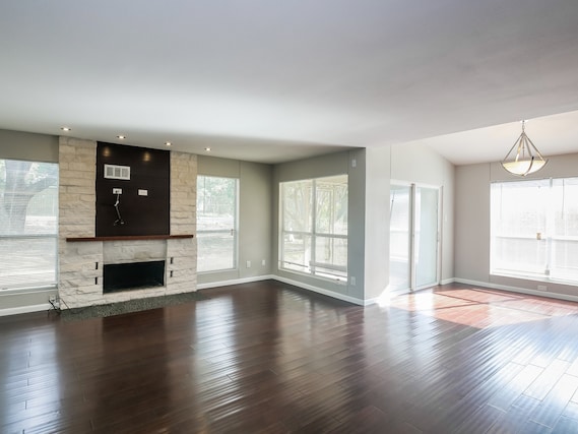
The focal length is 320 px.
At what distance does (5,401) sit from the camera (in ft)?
7.58

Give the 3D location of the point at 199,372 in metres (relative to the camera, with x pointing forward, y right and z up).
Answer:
(2.84, -0.81, -1.40)

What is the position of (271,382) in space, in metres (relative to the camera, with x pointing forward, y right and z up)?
(2.71, -0.15, -1.41)

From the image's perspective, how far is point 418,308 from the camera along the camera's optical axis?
16.6 feet

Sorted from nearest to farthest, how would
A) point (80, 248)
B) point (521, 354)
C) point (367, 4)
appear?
point (367, 4) → point (521, 354) → point (80, 248)

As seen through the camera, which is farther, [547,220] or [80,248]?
[547,220]

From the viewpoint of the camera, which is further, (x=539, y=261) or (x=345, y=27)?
(x=539, y=261)

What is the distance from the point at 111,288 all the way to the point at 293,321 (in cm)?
310

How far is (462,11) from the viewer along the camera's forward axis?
1.68 metres

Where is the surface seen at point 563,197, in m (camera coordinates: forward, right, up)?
(5.81, 4.82, 0.34)

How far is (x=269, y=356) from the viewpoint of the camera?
3.22m

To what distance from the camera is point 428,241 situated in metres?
6.52

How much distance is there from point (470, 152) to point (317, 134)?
12.2 feet

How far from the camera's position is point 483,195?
6.72 metres

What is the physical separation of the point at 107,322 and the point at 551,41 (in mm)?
5112

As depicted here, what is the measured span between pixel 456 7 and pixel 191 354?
3.45 m

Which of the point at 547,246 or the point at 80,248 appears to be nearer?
the point at 80,248

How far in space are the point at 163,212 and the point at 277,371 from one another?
12.0ft

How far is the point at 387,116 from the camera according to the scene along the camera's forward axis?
11.5 ft

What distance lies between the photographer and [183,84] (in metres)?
2.65

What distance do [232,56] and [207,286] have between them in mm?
4774

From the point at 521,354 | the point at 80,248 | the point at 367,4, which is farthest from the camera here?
the point at 80,248

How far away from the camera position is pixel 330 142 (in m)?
4.82
